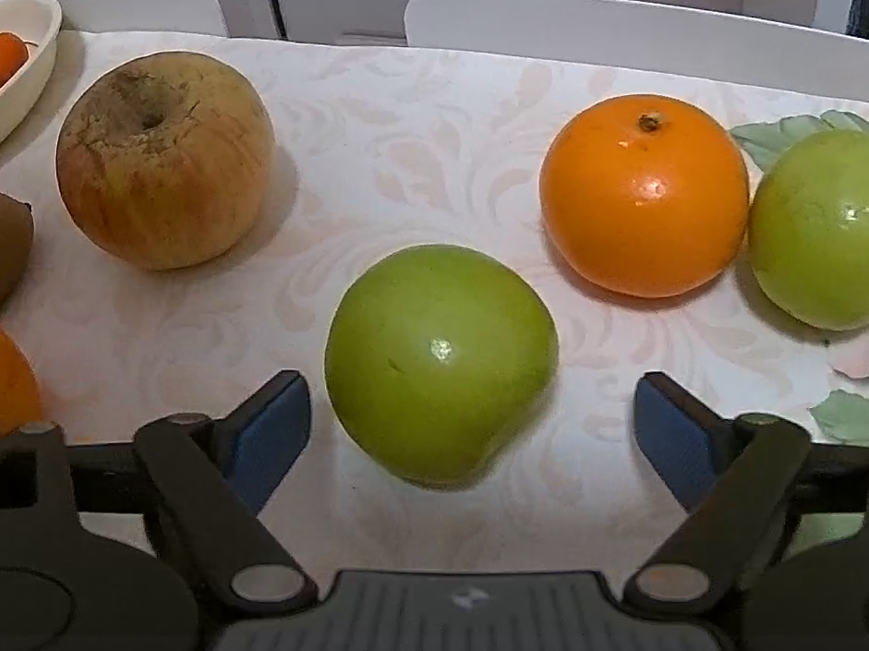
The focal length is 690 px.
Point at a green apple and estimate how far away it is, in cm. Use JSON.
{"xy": [440, 351], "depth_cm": 13.5}
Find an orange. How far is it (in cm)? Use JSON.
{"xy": [645, 188], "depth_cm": 17.0}
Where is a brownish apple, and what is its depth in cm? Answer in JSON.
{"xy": [168, 142], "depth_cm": 18.4}
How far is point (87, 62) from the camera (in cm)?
33.7
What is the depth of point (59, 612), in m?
0.047
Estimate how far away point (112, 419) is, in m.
0.178
